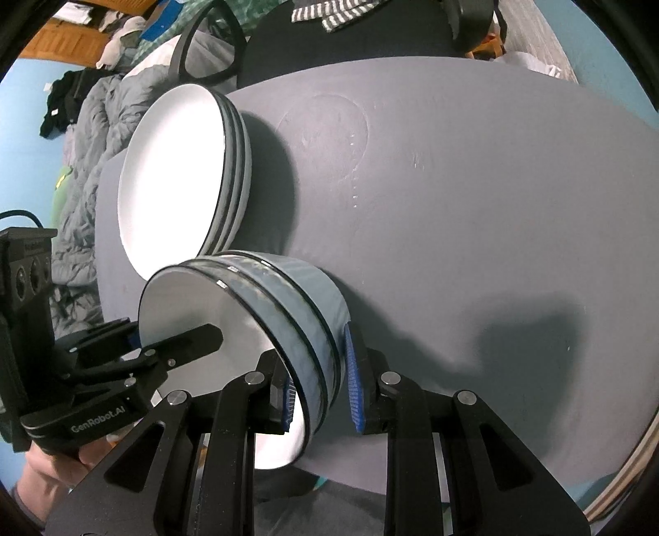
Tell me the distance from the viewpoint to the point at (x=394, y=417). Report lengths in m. The point at (x=394, y=417) sits about 0.061 m away.
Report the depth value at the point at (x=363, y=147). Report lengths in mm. I'd estimate 152 mm.
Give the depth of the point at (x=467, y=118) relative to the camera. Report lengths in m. Somewhere near 0.121 m.
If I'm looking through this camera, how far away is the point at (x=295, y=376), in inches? Depth: 3.0 in.
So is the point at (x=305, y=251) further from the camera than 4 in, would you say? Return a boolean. True
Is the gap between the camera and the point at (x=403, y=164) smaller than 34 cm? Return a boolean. True
